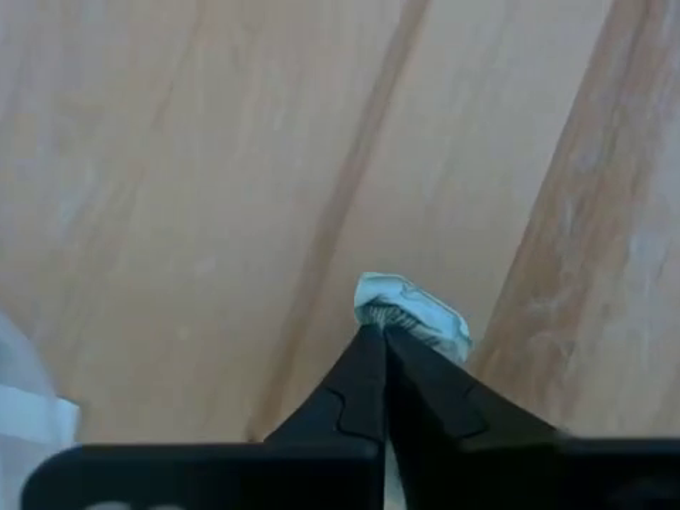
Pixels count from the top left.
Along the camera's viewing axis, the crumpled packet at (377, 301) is 109 millimetres out.
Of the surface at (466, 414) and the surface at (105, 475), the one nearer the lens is the surface at (105, 475).
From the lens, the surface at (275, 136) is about 112 millimetres away.
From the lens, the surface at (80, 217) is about 112 millimetres away.
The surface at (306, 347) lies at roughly 112 millimetres from the camera.
